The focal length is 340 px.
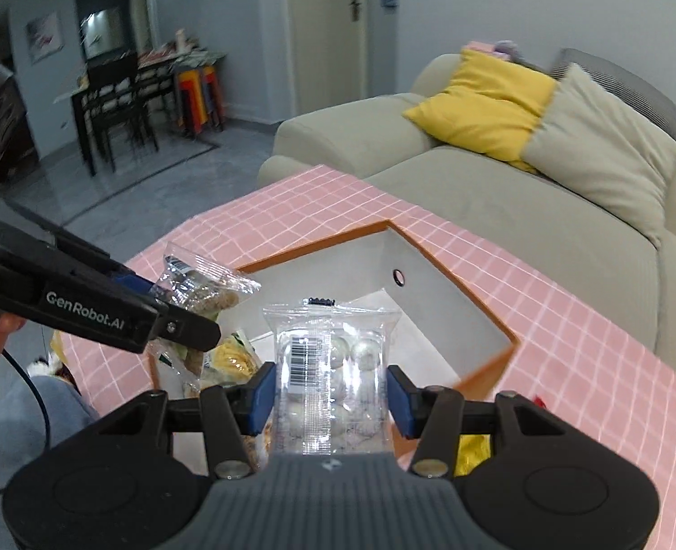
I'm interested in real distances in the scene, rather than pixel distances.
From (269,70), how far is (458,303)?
2.243 metres

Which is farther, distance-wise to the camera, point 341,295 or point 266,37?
point 266,37

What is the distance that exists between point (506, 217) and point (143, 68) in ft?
8.879

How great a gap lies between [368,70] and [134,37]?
2.872 metres

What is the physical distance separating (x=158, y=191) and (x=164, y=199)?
0.158 m

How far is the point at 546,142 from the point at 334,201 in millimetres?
571

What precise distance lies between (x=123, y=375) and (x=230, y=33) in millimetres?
2523

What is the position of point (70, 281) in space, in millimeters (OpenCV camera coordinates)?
(-89, 1, 87)

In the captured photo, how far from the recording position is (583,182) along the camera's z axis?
652 millimetres

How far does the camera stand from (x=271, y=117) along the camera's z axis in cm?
218.1

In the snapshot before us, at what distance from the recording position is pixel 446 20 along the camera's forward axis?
107.9 cm

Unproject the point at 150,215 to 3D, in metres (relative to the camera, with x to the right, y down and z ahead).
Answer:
(-0.948, -0.312, 1.513)

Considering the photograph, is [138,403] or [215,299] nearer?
[138,403]

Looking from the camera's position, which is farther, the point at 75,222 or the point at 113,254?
the point at 75,222

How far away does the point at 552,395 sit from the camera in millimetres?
327

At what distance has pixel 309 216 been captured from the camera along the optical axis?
2.018ft

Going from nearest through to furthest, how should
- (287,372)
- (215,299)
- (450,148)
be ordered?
(287,372) < (215,299) < (450,148)

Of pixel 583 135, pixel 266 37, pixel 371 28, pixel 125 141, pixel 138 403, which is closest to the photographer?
pixel 138 403

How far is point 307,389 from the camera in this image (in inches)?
5.08

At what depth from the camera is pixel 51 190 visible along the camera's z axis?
2080mm

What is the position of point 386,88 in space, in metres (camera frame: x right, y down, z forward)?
(0.415, -1.592, 2.552)

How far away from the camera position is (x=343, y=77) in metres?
2.483

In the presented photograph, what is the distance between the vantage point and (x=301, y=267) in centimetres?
37.5
